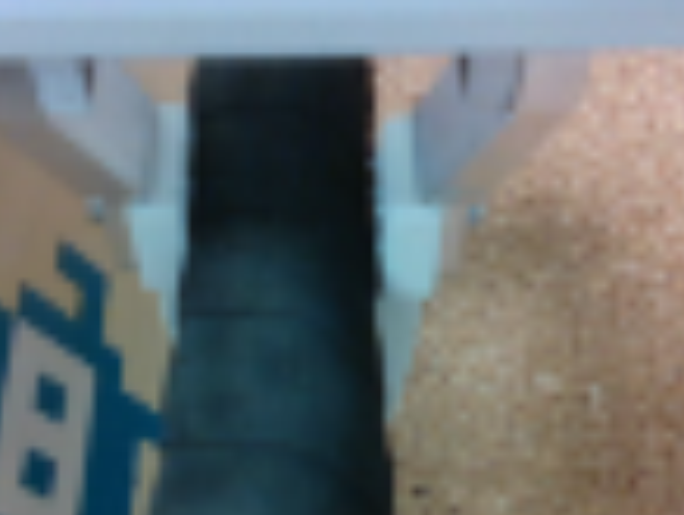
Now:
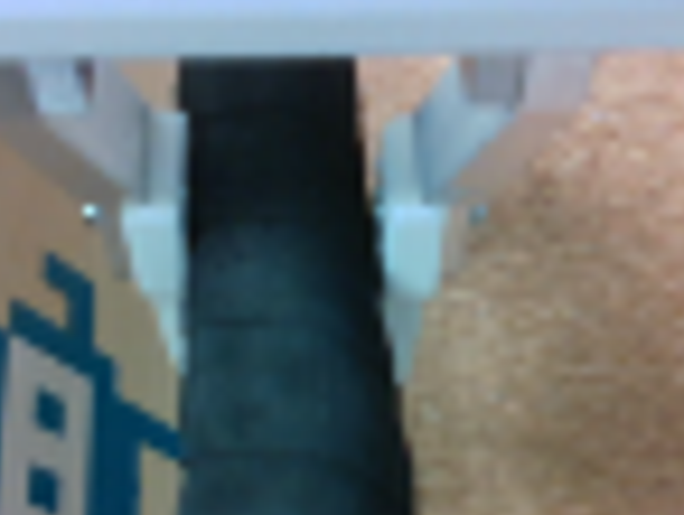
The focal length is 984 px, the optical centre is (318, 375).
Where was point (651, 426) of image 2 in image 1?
out of view
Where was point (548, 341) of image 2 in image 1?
out of view
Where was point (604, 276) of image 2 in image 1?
out of view
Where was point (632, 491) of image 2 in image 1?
out of view
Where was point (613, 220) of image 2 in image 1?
out of view
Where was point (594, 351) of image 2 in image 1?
out of view
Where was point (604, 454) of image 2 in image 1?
out of view
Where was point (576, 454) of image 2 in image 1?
out of view
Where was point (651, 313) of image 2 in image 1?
out of view
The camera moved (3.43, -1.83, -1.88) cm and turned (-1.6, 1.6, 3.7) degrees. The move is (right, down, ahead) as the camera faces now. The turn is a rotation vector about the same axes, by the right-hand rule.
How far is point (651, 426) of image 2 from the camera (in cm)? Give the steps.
In image 1: out of view, so can't triangulate
Estimated depth ≈ 25.0 cm
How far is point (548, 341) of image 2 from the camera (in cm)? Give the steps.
In image 1: out of view, so can't triangulate
Estimated depth ≈ 27.1 cm
